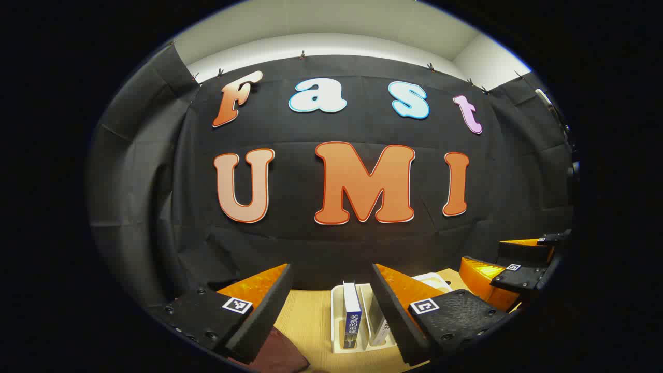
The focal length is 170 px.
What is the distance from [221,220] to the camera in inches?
22.70

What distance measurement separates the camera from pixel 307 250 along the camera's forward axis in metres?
0.585

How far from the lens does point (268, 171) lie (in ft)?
1.824

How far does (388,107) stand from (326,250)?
0.682 m

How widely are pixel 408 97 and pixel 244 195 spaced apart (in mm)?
828

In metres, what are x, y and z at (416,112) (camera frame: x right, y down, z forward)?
(0.364, -0.368, 0.563)

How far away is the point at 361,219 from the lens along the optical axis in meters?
0.559

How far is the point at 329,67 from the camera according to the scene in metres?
0.568

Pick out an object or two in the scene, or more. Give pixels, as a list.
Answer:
- dark maroon fabric schoolbag (283, 352)
- blue-spined upright book (352, 316)

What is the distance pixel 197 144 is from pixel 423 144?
0.986 m

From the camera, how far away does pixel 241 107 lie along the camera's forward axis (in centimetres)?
56.3

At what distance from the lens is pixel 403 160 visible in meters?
0.552

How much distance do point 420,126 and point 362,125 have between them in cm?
25.2

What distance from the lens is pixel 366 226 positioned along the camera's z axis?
0.573m

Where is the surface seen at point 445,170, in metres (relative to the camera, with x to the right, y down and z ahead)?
(0.481, -0.088, 0.565)
